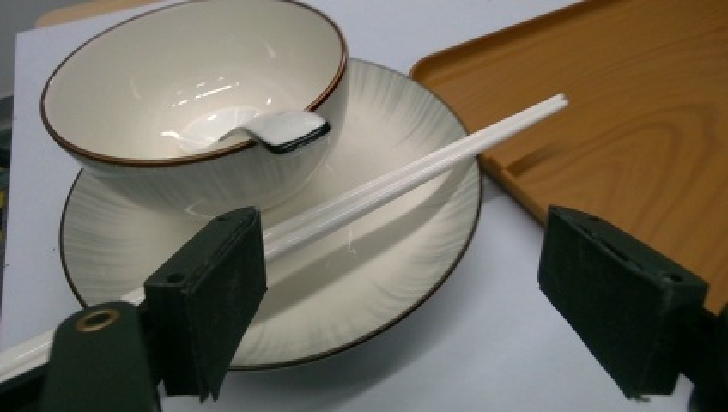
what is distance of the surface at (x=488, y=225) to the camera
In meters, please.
0.18 meters

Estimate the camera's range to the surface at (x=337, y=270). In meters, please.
0.16 meters

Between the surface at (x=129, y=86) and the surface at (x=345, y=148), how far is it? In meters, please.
0.10 meters

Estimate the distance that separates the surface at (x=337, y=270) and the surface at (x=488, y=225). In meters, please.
0.08 meters

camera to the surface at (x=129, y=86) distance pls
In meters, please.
0.16 meters

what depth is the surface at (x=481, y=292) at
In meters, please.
0.16 meters

